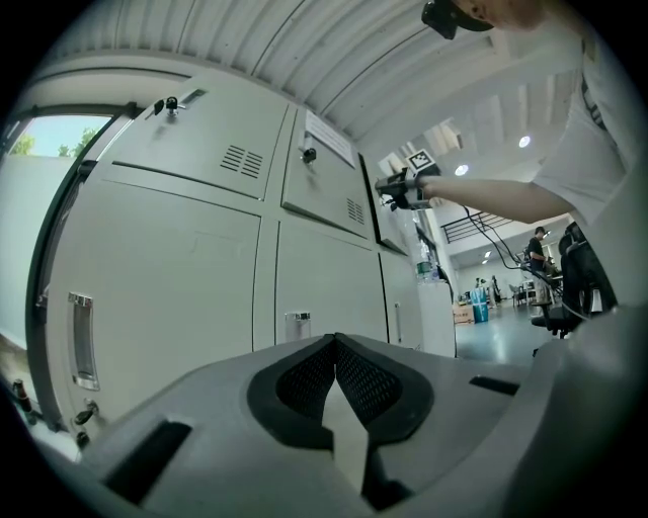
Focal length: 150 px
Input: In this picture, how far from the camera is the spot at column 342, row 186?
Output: Depth: 0.389 metres.
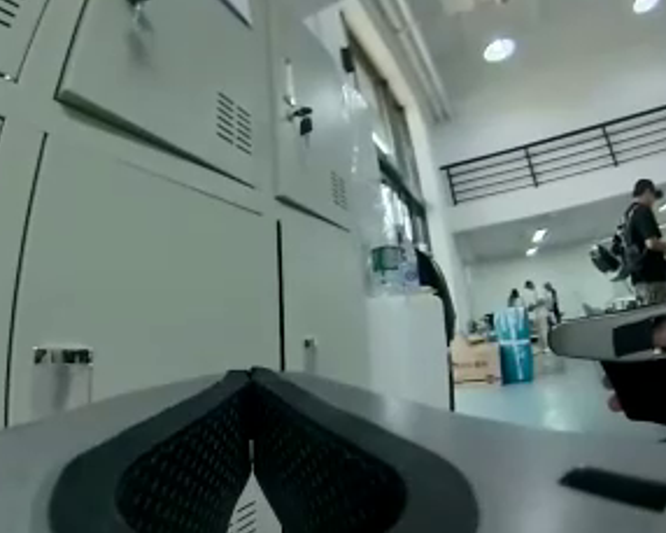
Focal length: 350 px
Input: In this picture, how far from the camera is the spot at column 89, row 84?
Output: Depth: 0.198 metres.
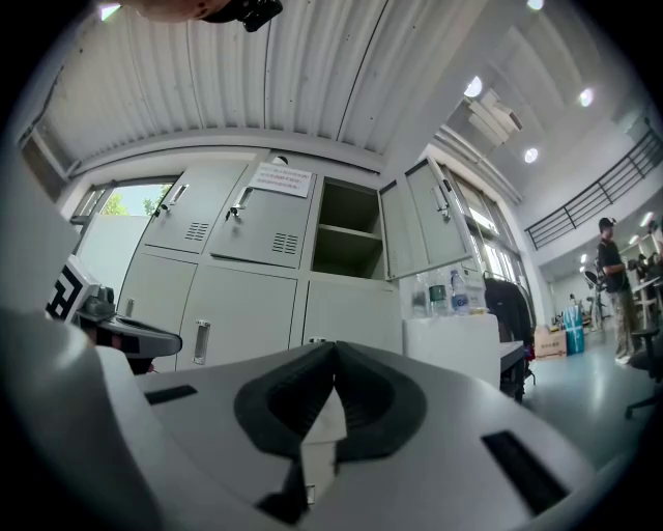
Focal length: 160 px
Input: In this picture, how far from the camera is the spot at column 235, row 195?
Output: Depth: 0.469 metres.
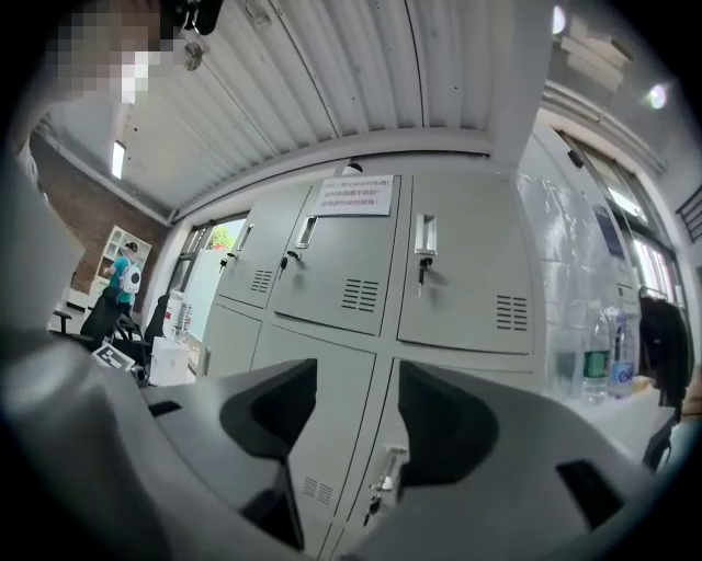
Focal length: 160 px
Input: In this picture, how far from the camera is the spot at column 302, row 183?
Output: Depth: 0.534 metres.
